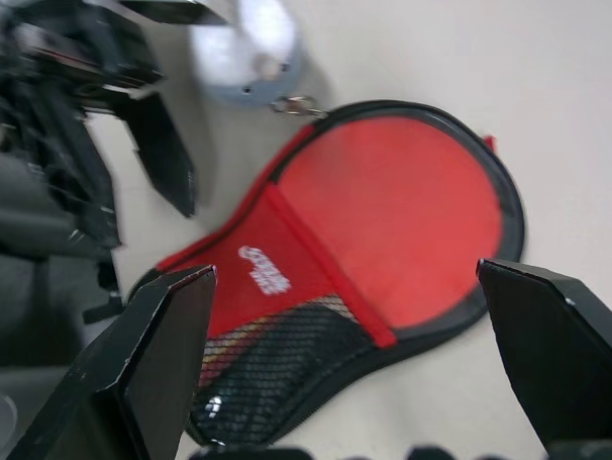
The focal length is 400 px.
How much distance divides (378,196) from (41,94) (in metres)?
0.19

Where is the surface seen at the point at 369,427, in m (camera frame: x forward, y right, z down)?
(0.230, 0.037, 0.115)

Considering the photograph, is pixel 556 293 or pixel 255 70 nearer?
pixel 556 293

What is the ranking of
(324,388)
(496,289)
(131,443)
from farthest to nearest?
(324,388) → (496,289) → (131,443)

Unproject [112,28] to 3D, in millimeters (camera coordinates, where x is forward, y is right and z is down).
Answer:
(167, -82, -85)

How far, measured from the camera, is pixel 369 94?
318 mm

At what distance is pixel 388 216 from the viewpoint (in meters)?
0.27

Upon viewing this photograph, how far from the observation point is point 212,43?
23.5 centimetres

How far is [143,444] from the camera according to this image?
6.0 cm

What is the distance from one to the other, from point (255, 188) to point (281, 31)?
0.311ft

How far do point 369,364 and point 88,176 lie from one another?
0.17 m

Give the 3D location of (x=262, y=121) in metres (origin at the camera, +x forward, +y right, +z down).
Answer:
(0.290, -0.032, -0.078)

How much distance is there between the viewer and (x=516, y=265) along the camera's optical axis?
93mm

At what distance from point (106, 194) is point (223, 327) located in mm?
101

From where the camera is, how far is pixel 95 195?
153 mm

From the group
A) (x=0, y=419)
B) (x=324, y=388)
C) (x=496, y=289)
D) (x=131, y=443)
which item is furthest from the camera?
(x=0, y=419)

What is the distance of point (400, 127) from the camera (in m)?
0.29

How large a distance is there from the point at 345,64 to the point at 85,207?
0.791ft

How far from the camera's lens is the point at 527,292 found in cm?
8.2

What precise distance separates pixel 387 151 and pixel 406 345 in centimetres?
13.2

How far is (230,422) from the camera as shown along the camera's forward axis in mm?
208

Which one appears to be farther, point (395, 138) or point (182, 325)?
point (395, 138)

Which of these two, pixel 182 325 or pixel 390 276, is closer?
pixel 182 325
